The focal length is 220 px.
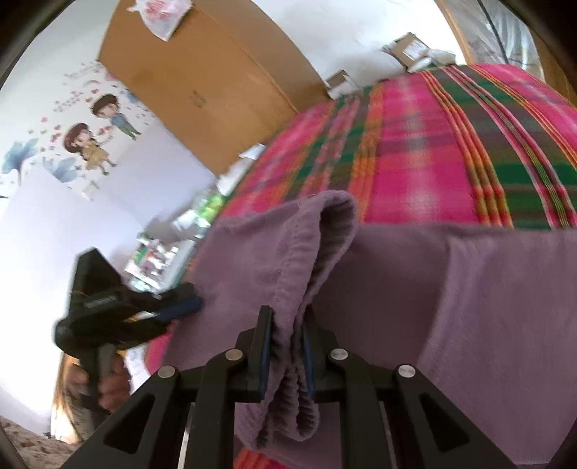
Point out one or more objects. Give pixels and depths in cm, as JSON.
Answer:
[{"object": "purple garment", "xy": [451, 307], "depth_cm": 9.4}, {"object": "plaid bedspread", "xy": [433, 162], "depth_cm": 17.3}]

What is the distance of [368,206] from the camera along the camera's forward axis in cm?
19.8

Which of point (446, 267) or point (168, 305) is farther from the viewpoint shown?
point (168, 305)

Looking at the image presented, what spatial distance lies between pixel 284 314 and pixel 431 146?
23.5 centimetres

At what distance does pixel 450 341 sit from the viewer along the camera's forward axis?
0.087m

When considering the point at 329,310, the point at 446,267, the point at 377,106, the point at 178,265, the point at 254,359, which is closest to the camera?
the point at 254,359

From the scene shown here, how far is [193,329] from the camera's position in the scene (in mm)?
220

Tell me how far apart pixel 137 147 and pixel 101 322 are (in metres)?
1.368

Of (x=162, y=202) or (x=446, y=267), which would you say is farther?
(x=162, y=202)

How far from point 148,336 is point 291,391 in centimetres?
22.0

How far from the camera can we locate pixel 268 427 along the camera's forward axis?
99mm

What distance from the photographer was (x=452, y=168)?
0.154 metres

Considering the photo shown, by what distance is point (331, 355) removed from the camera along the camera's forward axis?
7.4 cm

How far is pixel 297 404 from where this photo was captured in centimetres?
9.9

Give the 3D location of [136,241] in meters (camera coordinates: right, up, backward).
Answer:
(-0.872, 0.067, -1.076)

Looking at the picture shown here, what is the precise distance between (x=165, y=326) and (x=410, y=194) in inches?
11.93

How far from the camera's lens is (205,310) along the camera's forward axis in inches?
8.80

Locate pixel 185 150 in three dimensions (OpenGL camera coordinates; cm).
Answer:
(-68.9, 70.2, -128.6)
